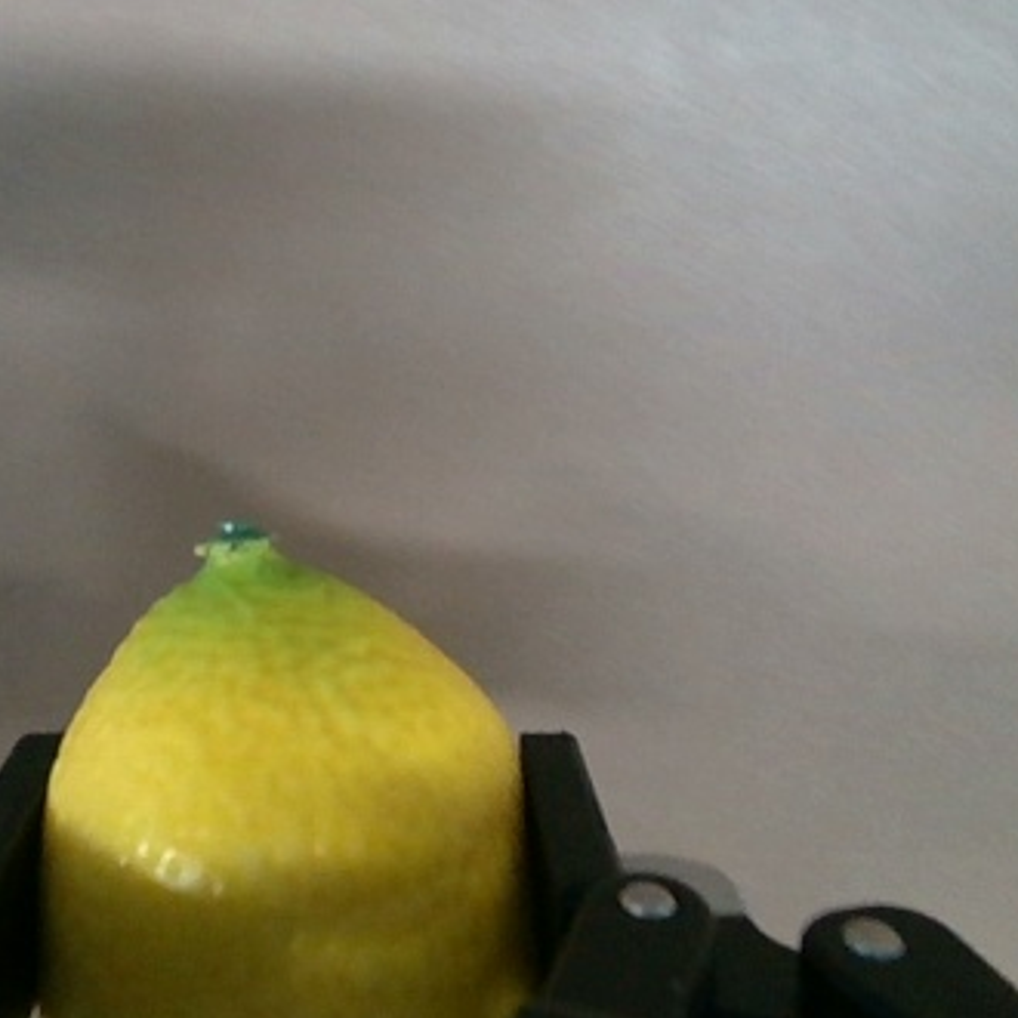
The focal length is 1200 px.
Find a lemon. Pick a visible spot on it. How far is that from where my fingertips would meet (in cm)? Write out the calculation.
Where the fingertips would meet: pixel (298, 778), depth ≈ 16.4 cm
Lemon: pixel (285, 788), depth ≈ 11.6 cm
Ahead = object depth - fingertip depth = 11.6 - 16.4 = -4.8 cm
Right of the fingertips ≈ 0.2 cm
Down from the fingertips ≈ -1.7 cm
Distance = sqrt(ahead^2 + right^2 + down^2) = sqrt((-4.8)^2 + 0.2^2 + (-1.7)^2) = 5.1 cm
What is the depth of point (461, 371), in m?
0.21
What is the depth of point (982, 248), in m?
0.20
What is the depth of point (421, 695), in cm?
12.9
